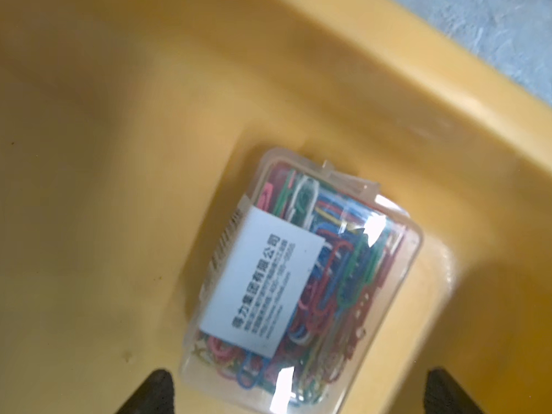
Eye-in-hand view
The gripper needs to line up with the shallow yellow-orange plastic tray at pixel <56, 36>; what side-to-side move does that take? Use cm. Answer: Left by 7.0cm.
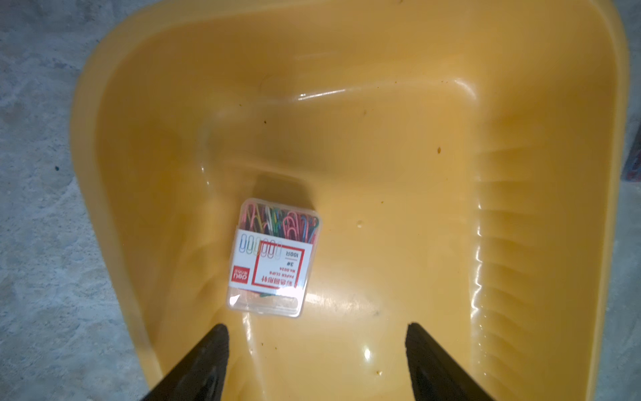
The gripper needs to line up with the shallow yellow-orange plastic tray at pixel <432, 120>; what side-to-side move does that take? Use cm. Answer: Right by 8.9cm.
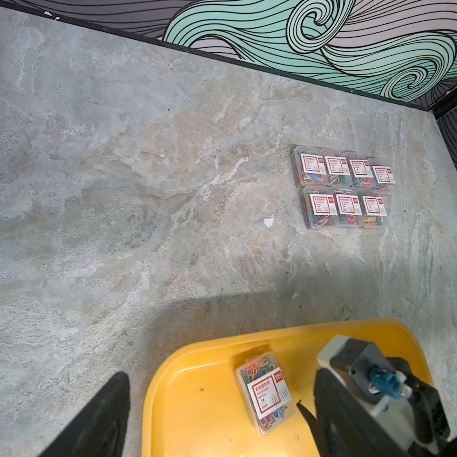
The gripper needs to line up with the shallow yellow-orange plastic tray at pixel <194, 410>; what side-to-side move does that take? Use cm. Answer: Left by 3.1cm.
